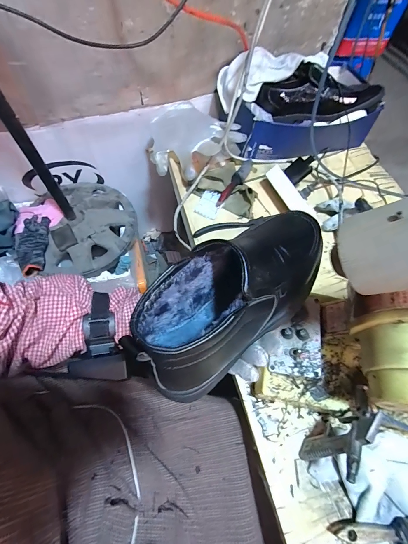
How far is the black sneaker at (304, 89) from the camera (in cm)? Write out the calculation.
Edges: (257, 95), (384, 89)
Actual span across the view ≈ 28.2 cm
Span in the image = √((384 - 257)² + (95 - 89)²) = 127 px
Focal length ≈ 280 px
Depth = focal length · actual span / span in the image = 280 · 28.2 / 127 = 62.2 cm
